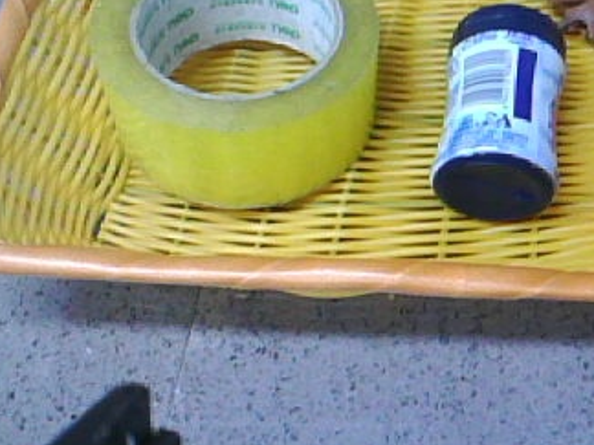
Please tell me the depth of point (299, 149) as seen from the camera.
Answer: Around 33.8 cm
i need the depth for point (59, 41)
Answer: Around 38.7 cm
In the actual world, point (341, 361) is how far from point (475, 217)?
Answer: Around 7.7 cm
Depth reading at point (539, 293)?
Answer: Around 27.8 cm
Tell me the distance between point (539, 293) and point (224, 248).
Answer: Around 13.5 cm
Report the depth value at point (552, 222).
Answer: Around 35.1 cm
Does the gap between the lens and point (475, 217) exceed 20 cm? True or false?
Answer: True
